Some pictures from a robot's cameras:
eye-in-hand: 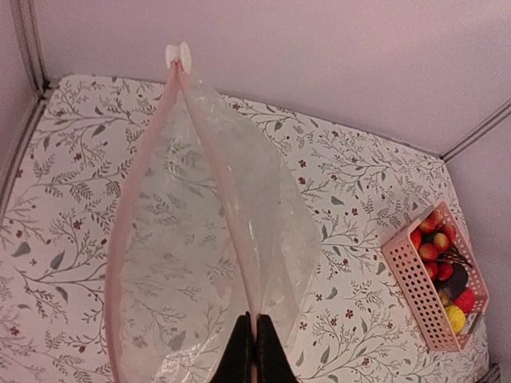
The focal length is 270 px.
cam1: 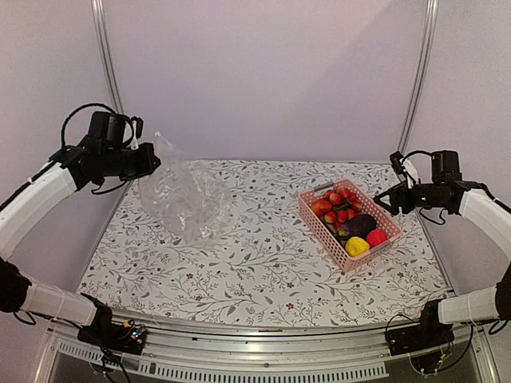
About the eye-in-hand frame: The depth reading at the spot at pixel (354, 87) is 55 centimetres.
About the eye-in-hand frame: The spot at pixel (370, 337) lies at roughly 40 centimetres from the camera.
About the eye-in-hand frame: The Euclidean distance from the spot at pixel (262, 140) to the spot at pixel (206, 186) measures 16 centimetres.
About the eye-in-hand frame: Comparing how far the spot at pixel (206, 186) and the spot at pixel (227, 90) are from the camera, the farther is the spot at pixel (227, 90).
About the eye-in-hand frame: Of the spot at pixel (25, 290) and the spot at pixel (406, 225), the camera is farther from the spot at pixel (406, 225).
